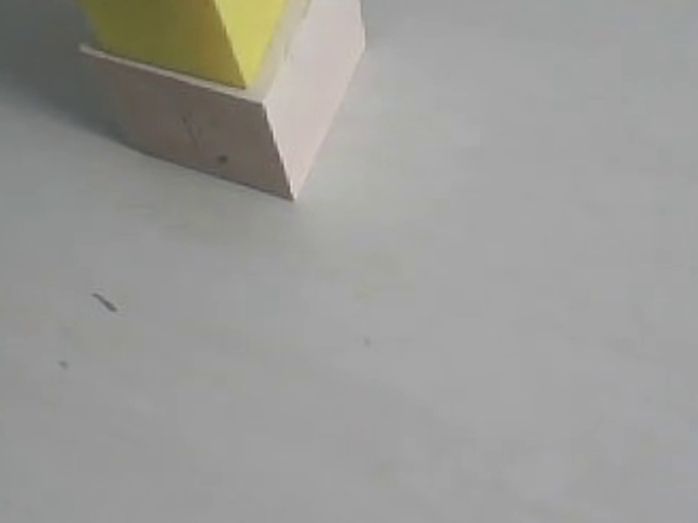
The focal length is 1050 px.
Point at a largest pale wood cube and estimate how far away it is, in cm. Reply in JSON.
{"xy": [259, 137], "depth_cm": 40.6}
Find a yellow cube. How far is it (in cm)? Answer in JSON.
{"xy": [201, 24], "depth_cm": 35.1}
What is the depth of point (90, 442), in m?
0.44
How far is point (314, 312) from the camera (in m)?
0.44
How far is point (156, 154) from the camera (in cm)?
46.9
